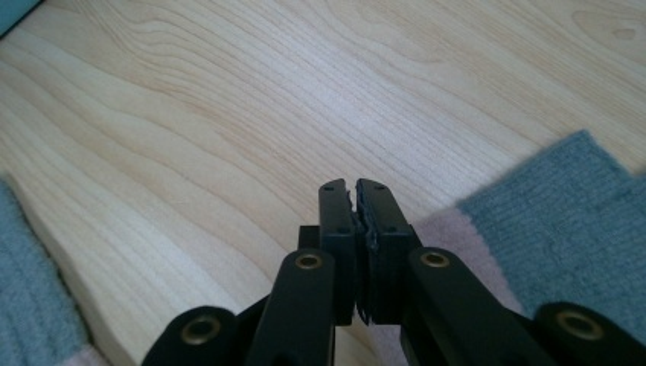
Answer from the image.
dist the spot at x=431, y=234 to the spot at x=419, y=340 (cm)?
8.3 cm.
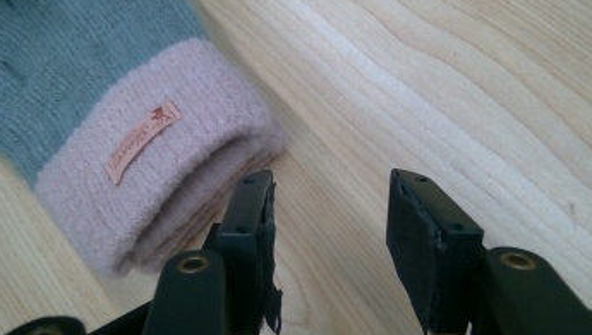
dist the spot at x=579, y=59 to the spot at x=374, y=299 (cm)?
13.2 cm.
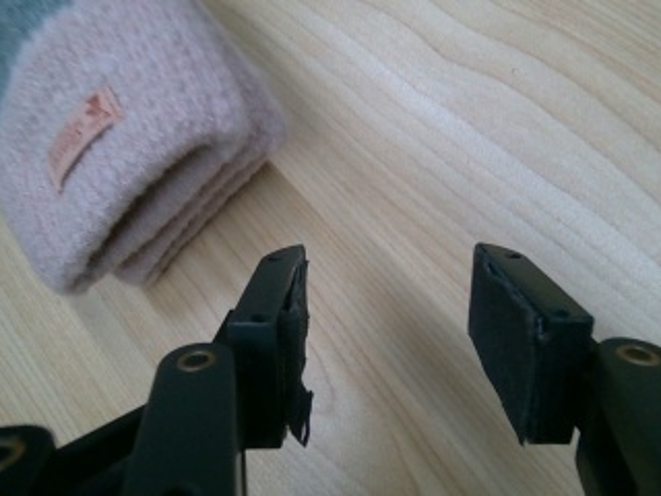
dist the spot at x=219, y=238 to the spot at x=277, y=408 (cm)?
9.2 cm.
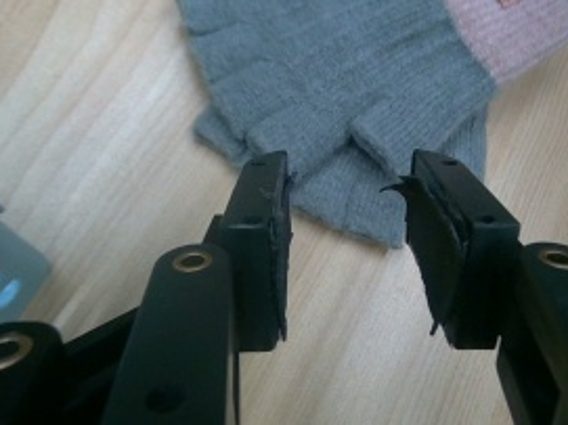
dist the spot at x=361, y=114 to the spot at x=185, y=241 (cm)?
8.2 cm.
